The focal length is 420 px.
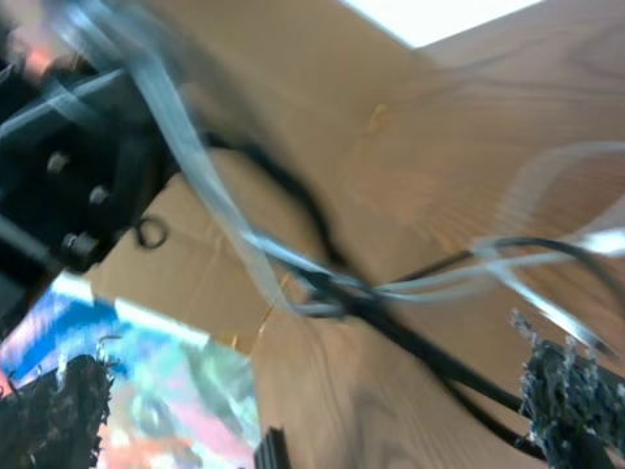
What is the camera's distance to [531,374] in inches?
3.72

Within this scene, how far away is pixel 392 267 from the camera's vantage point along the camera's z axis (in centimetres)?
60.2

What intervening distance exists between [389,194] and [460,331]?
33.0cm

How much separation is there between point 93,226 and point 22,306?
0.12 meters

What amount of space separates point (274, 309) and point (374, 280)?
0.43 meters

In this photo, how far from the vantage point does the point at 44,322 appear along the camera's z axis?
3.050 feet

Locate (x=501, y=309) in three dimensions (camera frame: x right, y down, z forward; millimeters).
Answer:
(174, 69, 392)

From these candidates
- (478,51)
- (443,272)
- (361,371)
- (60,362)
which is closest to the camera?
(443,272)

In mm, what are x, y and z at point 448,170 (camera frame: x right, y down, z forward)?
(186, -88, 581)

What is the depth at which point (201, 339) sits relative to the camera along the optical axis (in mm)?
1020

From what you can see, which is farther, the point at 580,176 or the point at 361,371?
the point at 361,371

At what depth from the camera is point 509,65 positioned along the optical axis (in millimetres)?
559

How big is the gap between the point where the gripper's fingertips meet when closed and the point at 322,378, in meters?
0.58

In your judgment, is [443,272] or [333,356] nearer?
[443,272]

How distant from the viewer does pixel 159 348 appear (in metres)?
1.00

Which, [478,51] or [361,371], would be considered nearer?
[361,371]

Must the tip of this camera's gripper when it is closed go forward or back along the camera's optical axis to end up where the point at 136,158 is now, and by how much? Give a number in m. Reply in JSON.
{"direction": "forward", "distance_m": 0.072}

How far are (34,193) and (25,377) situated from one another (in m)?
0.99

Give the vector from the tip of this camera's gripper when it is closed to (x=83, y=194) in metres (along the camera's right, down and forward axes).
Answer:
(-0.100, -0.052, 0.091)

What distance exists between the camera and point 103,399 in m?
0.09

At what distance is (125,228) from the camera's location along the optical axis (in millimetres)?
195

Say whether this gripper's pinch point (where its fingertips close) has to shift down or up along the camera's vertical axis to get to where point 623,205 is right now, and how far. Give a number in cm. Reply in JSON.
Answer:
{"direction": "up", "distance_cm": 5.7}

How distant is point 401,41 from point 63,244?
0.90 meters

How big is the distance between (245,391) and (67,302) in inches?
18.72

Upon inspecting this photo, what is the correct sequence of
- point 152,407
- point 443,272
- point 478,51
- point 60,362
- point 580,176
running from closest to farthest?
1. point 580,176
2. point 443,272
3. point 478,51
4. point 60,362
5. point 152,407

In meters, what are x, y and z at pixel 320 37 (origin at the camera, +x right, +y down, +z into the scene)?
(0.017, -0.418, 0.889)

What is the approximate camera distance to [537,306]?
1.178 ft
